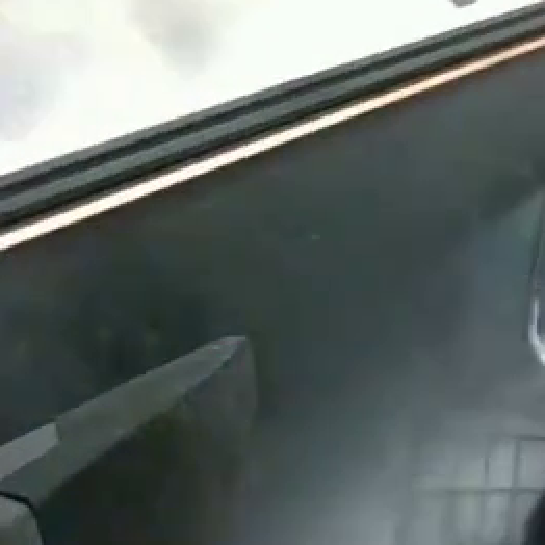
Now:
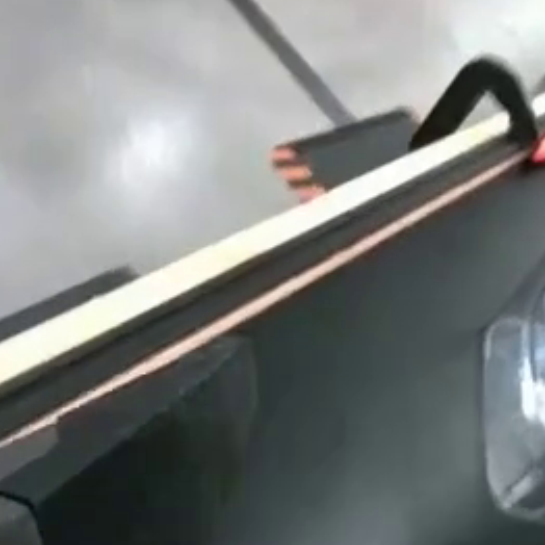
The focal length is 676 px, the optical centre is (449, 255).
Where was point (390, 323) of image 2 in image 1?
[445, 164]
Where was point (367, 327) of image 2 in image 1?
[419, 164]
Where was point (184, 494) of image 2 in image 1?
on the gripper
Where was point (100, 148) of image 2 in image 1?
[233, 28]
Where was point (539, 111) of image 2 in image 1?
out of view
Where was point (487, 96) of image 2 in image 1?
out of view
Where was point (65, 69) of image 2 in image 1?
out of view
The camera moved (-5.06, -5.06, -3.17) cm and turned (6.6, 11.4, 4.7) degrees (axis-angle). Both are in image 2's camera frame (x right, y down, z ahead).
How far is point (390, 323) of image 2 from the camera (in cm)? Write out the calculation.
Same point in image 1: (445, 164)
Lens distortion: small
Corrected for the turn = (445, 164) rotated by (-6.6, -11.4, -4.7) degrees = (305, 248)
Shift in x = 305 - 390 = -85 px
Pixels from centre = 305 - 449 = -144 px
Depth = (focal length * move right - pixels from centre * move ahead) / shift = (676 * (-5.06) - (-144) * (-3.17)) / (-85) = (-3420.56 - 456.48) / (-85) = -3877.04 / (-85) = 45.6 cm
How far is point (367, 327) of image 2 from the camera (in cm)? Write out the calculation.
Same point in image 1: (419, 164)
Lens distortion: small
Corrected for the turn = (419, 164) rotated by (-6.6, -11.4, -4.7) degrees = (278, 249)
Shift in x = 278 - 367 = -89 px
Pixels from centre = 278 - 449 = -171 px
Depth = (focal length * move right - pixels from centre * move ahead) / shift = (676 * (-5.06) - (-171) * (-3.17)) / (-89) = (-3420.56 - 542.07) / (-89) = -3962.63 / (-89) = 44.5 cm
